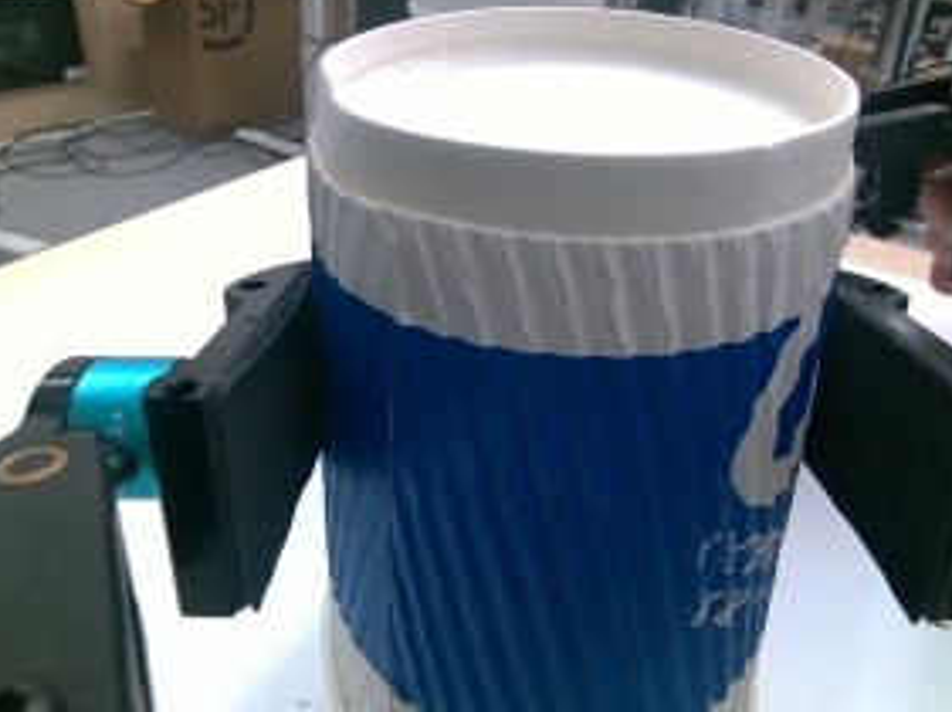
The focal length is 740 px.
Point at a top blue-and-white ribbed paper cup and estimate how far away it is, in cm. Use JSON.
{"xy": [581, 161], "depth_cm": 6.1}
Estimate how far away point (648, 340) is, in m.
0.067
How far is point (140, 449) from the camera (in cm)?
8.1
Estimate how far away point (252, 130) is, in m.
2.459
